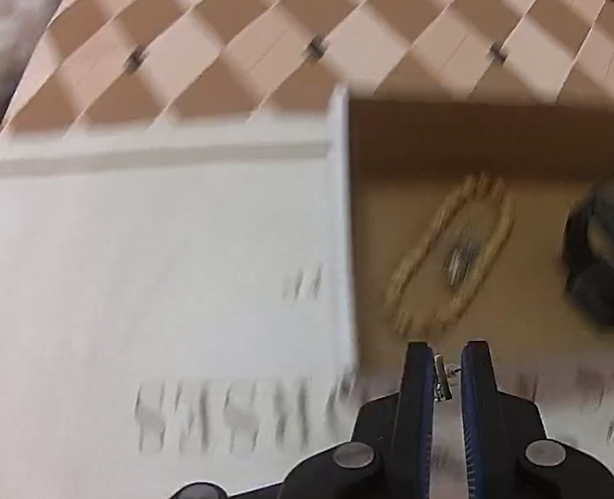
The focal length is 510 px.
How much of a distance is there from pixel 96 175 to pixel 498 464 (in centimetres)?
26.7

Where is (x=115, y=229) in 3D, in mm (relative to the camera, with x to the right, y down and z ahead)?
(-107, -10, 263)

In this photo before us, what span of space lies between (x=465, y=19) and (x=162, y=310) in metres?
0.270

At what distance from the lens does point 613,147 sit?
0.232 m

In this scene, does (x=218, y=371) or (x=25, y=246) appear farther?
(x=25, y=246)

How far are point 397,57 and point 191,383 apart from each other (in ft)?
0.741

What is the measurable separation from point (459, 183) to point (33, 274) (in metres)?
0.246

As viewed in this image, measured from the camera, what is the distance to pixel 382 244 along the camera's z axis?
0.828ft

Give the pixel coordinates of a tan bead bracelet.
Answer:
(447,256)

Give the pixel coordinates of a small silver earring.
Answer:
(440, 381)

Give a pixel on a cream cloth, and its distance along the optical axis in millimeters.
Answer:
(126, 292), 251 millimeters

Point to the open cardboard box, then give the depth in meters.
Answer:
(347, 242), 0.180 meters

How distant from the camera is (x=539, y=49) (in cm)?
30.2

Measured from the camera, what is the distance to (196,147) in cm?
27.9

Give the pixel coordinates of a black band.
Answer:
[611, 266]

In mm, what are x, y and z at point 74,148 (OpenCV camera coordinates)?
(-146, -58, 283)

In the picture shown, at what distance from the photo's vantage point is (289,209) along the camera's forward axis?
10.40 inches

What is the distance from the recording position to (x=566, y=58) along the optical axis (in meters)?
0.300

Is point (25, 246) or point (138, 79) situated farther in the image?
point (138, 79)

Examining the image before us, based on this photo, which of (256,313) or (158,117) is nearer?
(256,313)

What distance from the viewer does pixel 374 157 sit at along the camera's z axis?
25.1 centimetres

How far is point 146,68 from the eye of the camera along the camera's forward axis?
303 millimetres
